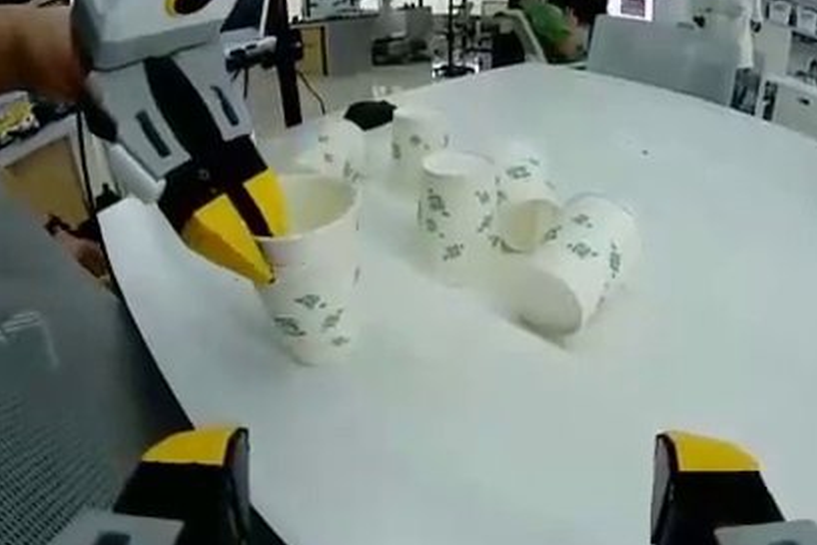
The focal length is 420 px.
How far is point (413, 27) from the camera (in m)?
4.751
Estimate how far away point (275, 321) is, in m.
0.223
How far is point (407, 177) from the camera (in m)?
0.423
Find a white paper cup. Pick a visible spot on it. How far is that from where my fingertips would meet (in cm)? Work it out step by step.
Where the fingertips would meet: pixel (483, 407), depth ≈ 12.8 cm
White paper cup: pixel (421, 137), depth ≈ 40.4 cm
Ahead = object depth - fingertip depth = 40.4 - 12.8 = 27.6 cm
Right of the fingertips ≈ -3.8 cm
Down from the fingertips ≈ -15.0 cm
Distance = √(ahead² + right² + down²) = √(27.6² + (-3.8)² + (-15.0)²) = 31.6 cm
